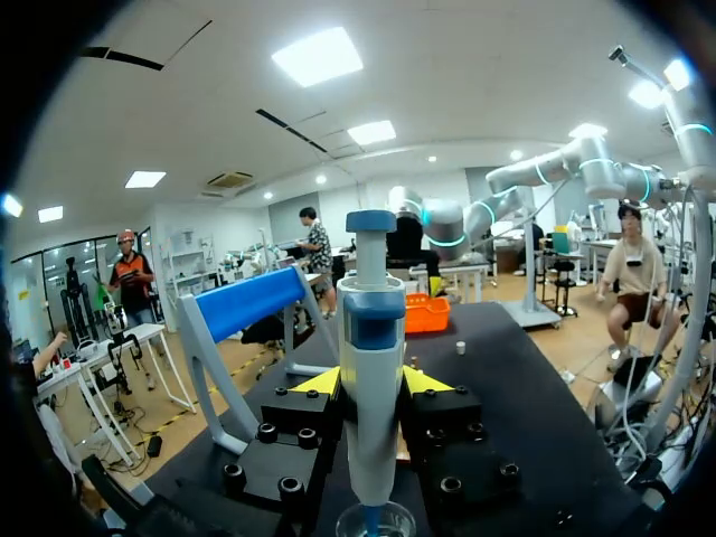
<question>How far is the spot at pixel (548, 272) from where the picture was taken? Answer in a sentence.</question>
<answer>The spot at pixel (548, 272) lies at roughly 146.0in from the camera.</answer>
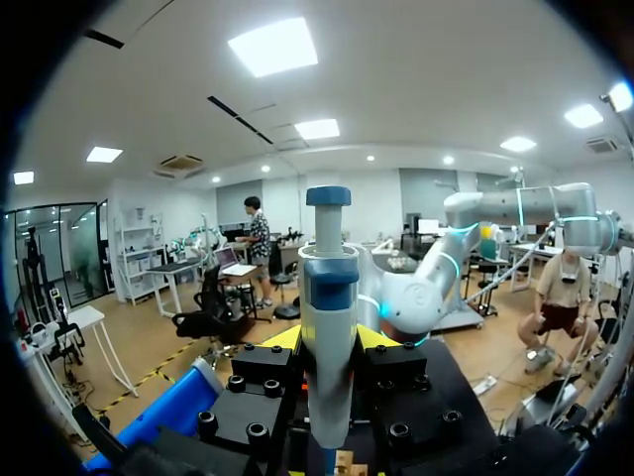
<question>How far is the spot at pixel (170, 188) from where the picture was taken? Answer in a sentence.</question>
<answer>The spot at pixel (170, 188) lies at roughly 157.2in from the camera.</answer>
